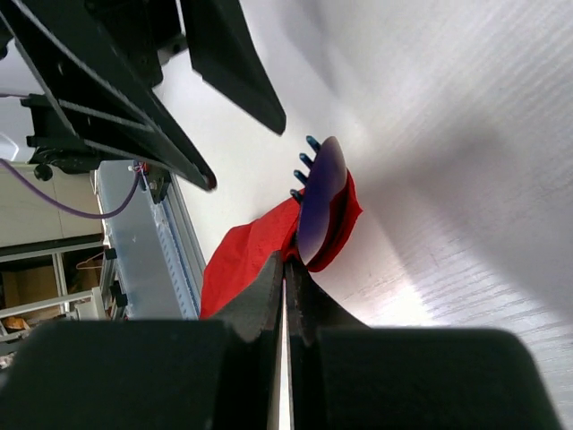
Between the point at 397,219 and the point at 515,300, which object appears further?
the point at 397,219

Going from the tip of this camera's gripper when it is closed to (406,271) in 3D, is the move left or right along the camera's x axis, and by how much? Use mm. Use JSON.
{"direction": "right", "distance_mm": 65}

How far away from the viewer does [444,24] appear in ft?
0.501

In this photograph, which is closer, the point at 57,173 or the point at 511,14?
the point at 511,14

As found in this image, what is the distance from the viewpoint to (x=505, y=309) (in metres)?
0.148

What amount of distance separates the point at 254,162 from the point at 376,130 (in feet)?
0.418

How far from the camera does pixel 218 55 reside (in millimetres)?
189

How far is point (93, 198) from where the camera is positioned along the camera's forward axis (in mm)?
2685

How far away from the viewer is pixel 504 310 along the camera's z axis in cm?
14.8

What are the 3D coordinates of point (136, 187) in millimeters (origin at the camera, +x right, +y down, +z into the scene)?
(-256, -54, 590)

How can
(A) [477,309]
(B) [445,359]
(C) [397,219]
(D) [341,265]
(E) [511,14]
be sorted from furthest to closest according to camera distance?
(D) [341,265]
(C) [397,219]
(A) [477,309]
(E) [511,14]
(B) [445,359]

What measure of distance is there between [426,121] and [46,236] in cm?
287.8

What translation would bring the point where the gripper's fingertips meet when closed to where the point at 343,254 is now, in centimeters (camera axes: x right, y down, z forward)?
(3.7, 0.5, 7.2)

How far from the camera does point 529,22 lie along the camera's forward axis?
5.05 inches

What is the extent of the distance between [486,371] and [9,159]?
512mm

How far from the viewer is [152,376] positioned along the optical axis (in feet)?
0.102

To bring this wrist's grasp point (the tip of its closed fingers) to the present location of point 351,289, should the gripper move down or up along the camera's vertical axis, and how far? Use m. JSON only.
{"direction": "down", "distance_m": 0.026}

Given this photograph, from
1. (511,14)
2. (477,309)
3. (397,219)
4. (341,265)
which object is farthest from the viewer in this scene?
(341,265)

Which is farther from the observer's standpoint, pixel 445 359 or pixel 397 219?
pixel 397 219

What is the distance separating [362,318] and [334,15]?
0.181 meters

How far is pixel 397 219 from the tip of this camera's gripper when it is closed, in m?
0.072

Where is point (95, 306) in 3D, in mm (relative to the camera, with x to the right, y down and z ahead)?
(-567, 257, 1022)

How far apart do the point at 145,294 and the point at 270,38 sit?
554mm

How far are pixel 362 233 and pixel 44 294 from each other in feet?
9.758

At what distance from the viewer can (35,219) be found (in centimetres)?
243.0

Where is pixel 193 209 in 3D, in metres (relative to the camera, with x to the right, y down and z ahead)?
(-0.111, -0.013, 0.415)

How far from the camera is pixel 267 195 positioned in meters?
0.283
